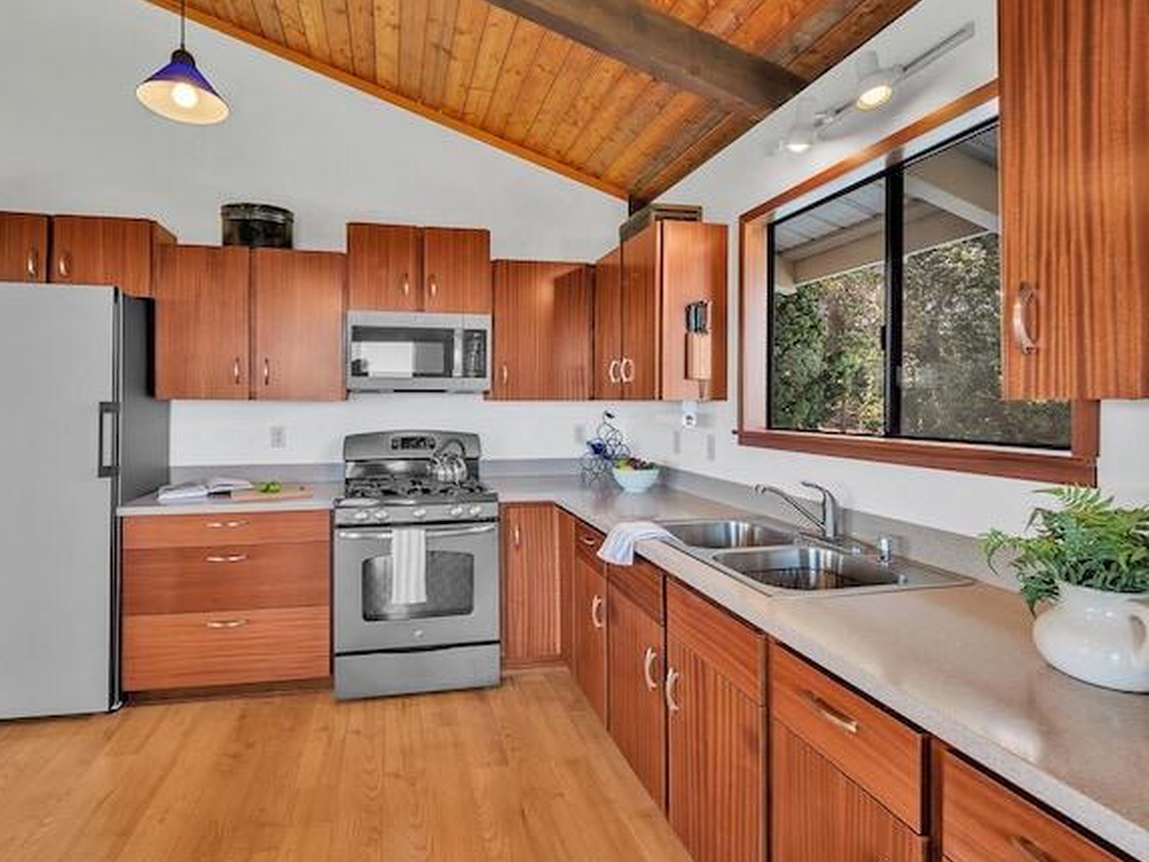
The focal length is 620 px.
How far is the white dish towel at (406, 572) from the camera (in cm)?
281.4
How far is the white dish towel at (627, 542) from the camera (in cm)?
207.3
